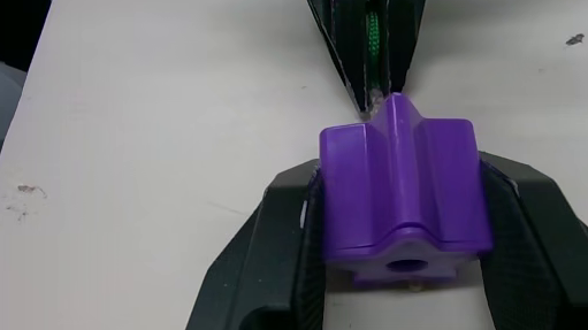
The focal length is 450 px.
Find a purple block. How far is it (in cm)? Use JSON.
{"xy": [404, 207], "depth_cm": 7.2}
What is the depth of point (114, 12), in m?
0.135
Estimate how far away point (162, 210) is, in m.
0.101
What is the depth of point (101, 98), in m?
0.117
